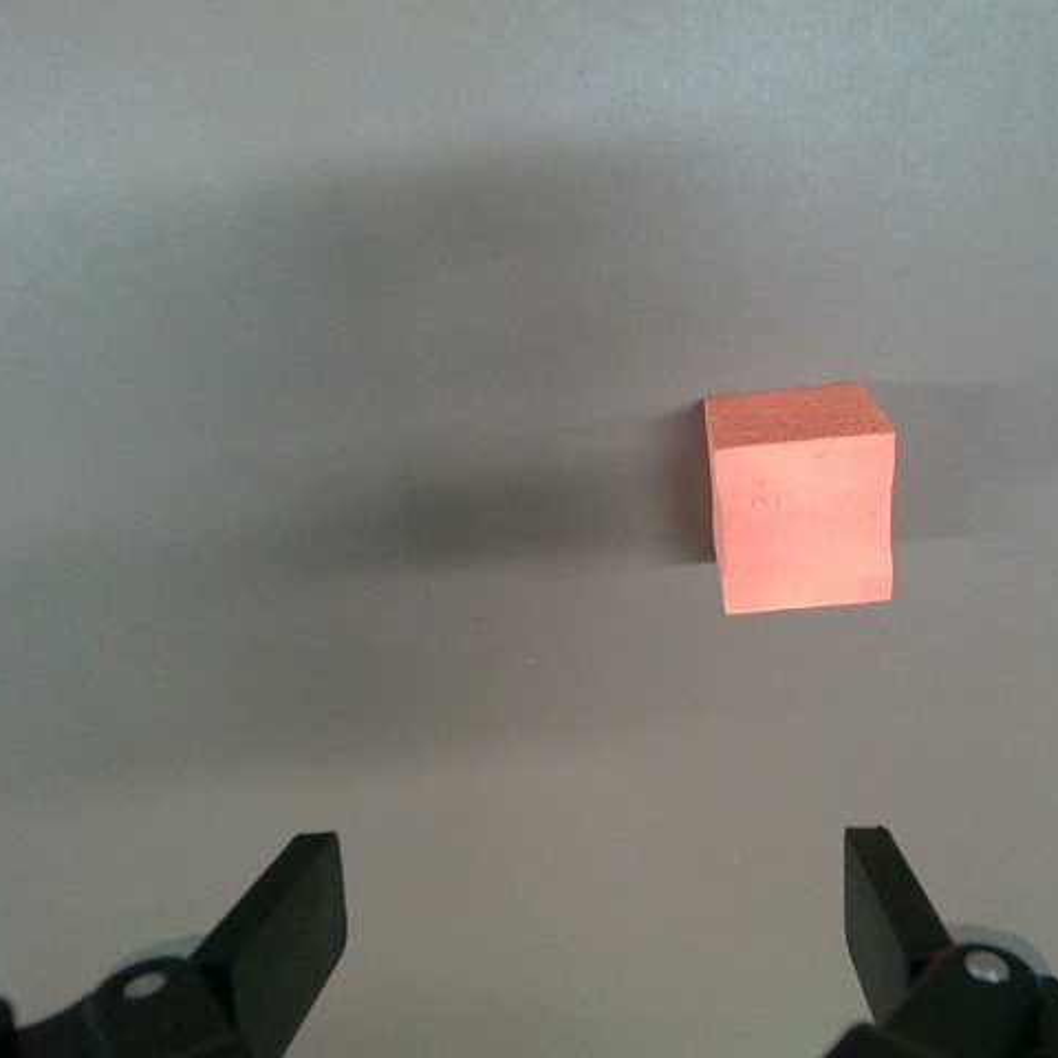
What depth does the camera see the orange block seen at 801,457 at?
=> ~285 millimetres
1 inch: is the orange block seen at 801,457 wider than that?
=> Yes
